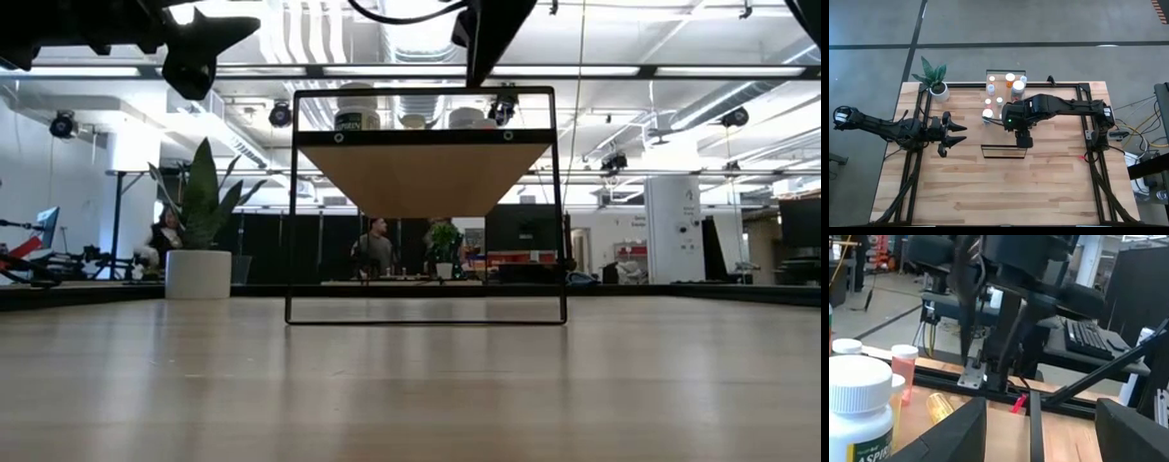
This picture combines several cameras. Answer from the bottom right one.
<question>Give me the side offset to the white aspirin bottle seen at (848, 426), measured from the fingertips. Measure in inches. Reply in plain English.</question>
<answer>Around 4.1 inches left.</answer>
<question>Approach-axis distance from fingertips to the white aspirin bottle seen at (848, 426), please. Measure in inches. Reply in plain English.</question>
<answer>That'd be 2.3 inches.</answer>
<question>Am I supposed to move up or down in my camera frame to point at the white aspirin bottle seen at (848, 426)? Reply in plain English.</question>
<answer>Down from the camera's view.</answer>
